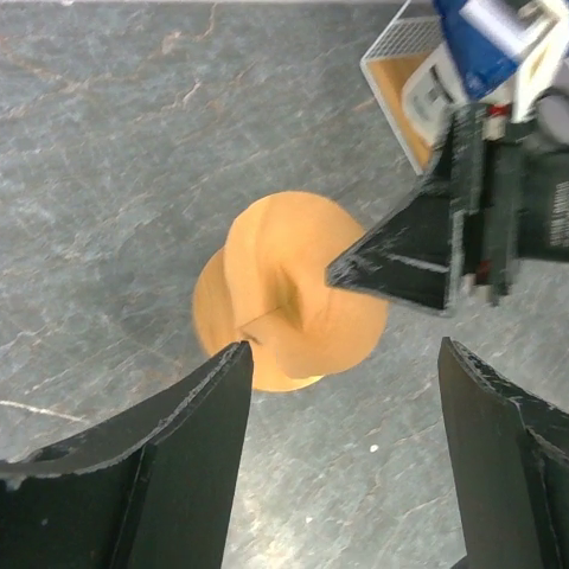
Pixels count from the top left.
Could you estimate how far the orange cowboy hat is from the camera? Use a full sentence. From where the picture was taken, the orange cowboy hat is about 33.1cm away.
